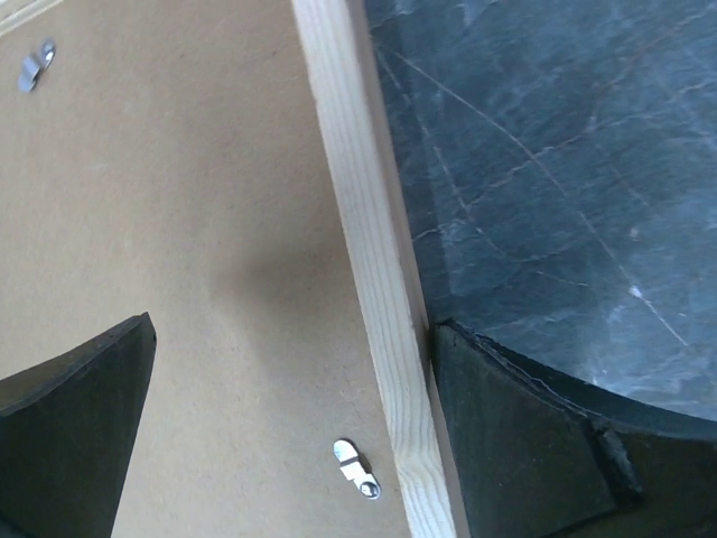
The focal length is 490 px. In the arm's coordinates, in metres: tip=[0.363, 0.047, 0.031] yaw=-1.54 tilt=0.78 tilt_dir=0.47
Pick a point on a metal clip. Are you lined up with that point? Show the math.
Metal clip: pixel (354, 470)
Going straight down, the gripper lands at: (311, 309)
Gap right in the image ≈ 0.017 m
Gap up in the image ≈ -0.058 m
Image right, in the arm's axes = (cos(yaw), sin(yaw)) = (cos(-1.54), sin(-1.54)) = (0.031, -1.000)
Image up, in the arm's axes = (-sin(yaw), cos(yaw)) = (1.000, 0.031)
Move = gap right × image right + gap up × image up = 0.017 × (0.031, -1.000) + (-0.058) × (1.000, 0.031) = (-0.057, -0.019) m
Target = tip + move = (0.363, 0.047) + (-0.057, -0.019) = (0.306, 0.028) m
Distance to move = √((-0.057)² + (-0.019)²) = 0.060 m
Lined up (within 0.02 m)? 0.060 ≥ 0.02, so no
